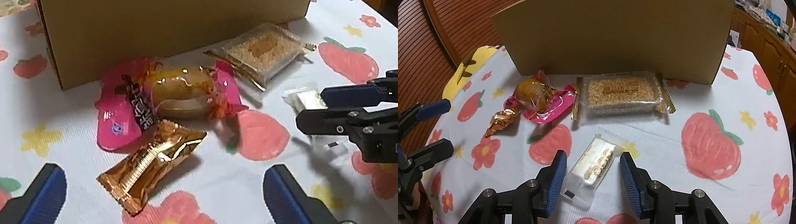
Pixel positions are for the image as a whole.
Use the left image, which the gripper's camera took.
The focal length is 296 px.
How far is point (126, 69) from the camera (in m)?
0.247
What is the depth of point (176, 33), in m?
0.260
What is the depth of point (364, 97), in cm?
19.6
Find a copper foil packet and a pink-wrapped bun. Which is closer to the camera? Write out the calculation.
Copper foil packet: at (152, 164), depth ≈ 17.6 cm
Pink-wrapped bun: at (169, 90), depth ≈ 20.1 cm
Comparison: 17.6 < 20.1
Closer: copper foil packet
